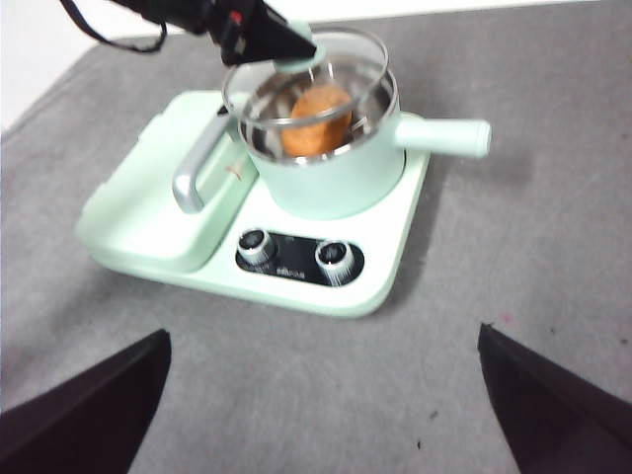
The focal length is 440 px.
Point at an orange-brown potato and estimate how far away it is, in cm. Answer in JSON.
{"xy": [323, 137], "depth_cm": 42.5}
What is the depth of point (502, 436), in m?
0.34
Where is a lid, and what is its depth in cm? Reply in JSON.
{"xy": [262, 91], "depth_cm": 44.7}
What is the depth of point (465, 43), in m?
0.66
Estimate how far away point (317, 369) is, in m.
0.41
